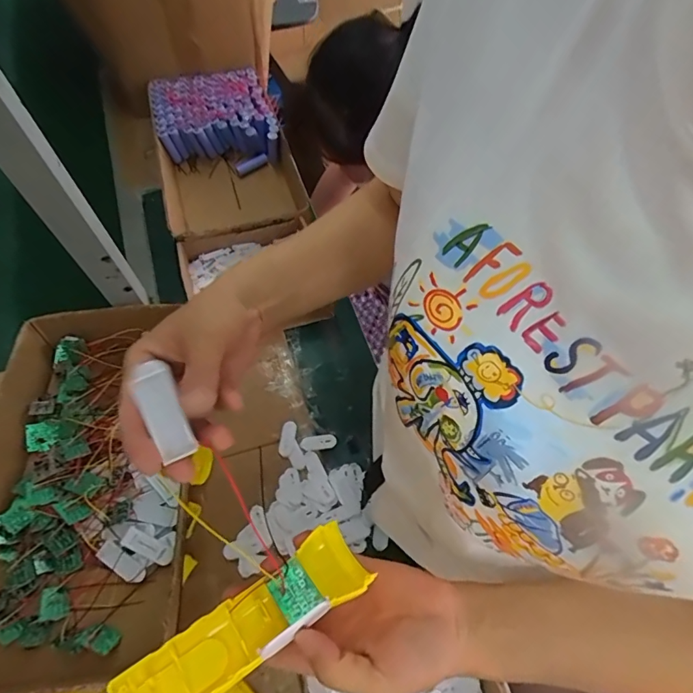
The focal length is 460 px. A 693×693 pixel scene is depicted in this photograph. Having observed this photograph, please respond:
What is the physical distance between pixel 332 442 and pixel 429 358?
412mm

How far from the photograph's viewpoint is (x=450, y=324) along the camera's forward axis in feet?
0.795

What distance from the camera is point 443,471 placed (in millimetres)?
291

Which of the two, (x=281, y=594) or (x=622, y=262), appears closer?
(x=622, y=262)

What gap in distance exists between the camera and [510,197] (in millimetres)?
213

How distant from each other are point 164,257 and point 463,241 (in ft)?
2.119

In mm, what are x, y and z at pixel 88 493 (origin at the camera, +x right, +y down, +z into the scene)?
(-294, 168, 522)

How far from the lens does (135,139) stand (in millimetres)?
852

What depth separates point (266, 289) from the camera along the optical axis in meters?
0.354

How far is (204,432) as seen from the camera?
0.265 metres

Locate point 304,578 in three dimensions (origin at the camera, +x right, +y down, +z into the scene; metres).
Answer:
(-0.028, 0.153, 0.302)

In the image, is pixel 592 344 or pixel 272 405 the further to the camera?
pixel 272 405

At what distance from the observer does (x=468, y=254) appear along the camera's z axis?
0.231 meters

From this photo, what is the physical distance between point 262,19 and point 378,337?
620 millimetres

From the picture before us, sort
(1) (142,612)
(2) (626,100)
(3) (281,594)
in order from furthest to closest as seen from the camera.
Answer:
1. (1) (142,612)
2. (3) (281,594)
3. (2) (626,100)

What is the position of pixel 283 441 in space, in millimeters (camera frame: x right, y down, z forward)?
(-86, 131, 632)

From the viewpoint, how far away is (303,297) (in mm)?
377

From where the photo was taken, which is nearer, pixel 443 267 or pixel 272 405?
pixel 443 267

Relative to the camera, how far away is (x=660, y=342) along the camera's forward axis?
0.564 feet

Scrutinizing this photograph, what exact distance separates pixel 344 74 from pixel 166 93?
0.423 metres

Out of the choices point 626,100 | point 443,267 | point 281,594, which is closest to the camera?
point 626,100

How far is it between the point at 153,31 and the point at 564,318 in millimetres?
997

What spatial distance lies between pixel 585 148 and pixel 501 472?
5.87 inches
